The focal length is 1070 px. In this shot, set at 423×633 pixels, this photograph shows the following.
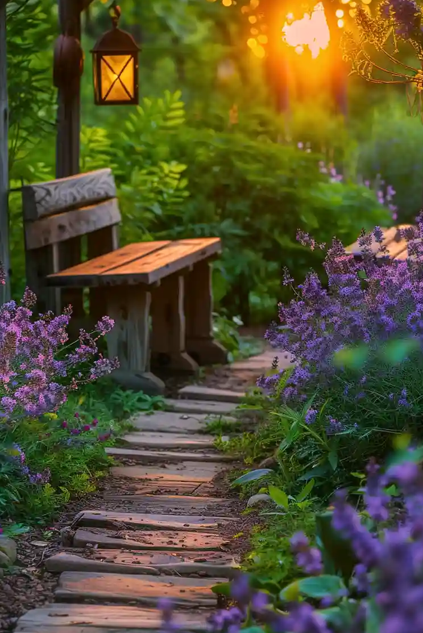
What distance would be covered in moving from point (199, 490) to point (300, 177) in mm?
5369

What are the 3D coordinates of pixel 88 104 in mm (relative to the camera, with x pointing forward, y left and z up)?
(18513, 2116, 3672)

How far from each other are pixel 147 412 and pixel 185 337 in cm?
182

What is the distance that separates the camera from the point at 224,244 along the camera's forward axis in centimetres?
968

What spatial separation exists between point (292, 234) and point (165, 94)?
177 cm

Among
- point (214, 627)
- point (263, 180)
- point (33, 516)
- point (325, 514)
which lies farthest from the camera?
point (263, 180)

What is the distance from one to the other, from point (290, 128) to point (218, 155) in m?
2.63

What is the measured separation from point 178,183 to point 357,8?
385cm

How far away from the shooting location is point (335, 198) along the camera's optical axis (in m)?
10.1

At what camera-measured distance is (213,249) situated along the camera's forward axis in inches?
323

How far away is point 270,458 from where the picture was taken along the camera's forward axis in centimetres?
508

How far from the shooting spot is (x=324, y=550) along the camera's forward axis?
3.10m

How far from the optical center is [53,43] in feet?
28.3

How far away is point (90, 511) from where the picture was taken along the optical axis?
438 centimetres

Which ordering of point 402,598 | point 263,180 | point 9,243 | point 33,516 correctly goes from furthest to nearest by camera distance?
point 263,180, point 9,243, point 33,516, point 402,598

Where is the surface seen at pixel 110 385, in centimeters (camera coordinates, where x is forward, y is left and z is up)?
(680, 64, -44)

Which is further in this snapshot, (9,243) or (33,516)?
(9,243)

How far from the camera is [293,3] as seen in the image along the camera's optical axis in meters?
16.9

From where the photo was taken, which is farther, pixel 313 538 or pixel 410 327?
pixel 410 327

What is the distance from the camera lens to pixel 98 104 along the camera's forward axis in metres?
7.56

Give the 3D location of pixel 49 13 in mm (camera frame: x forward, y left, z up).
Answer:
(9550, 1441, 2705)

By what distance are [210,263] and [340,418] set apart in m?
4.11

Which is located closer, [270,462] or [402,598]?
[402,598]
